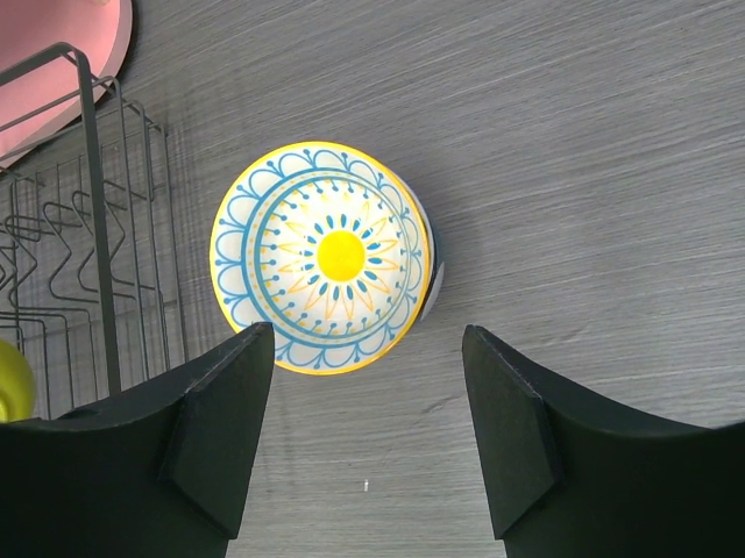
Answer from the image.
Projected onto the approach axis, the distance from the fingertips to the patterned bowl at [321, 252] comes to 111mm.
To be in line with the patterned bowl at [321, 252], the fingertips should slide 30mm left.
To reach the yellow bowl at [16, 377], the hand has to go left.
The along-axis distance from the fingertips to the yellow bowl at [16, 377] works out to 70mm.
